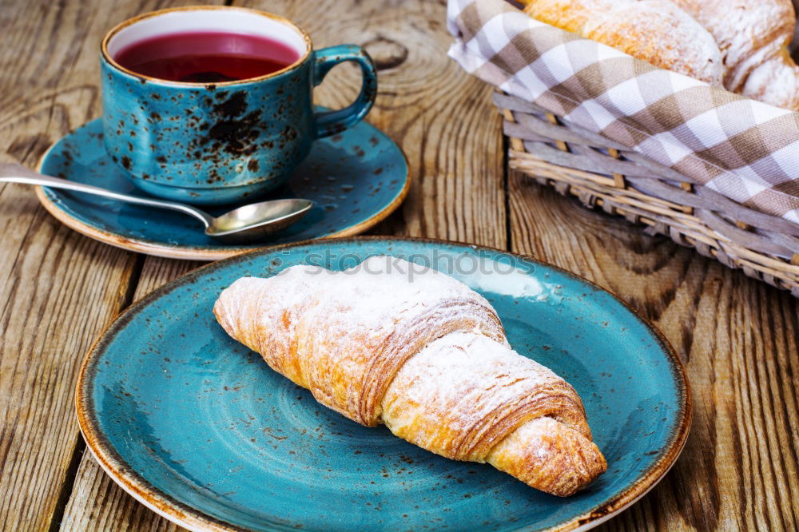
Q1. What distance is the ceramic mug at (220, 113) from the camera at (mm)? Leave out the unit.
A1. 508

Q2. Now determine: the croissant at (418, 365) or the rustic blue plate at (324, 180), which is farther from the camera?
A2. rustic blue plate

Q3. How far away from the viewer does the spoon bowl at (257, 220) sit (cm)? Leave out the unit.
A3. 51.9

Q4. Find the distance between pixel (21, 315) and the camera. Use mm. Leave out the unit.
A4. 492

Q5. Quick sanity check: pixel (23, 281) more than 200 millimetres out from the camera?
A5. yes

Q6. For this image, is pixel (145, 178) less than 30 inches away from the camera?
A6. yes

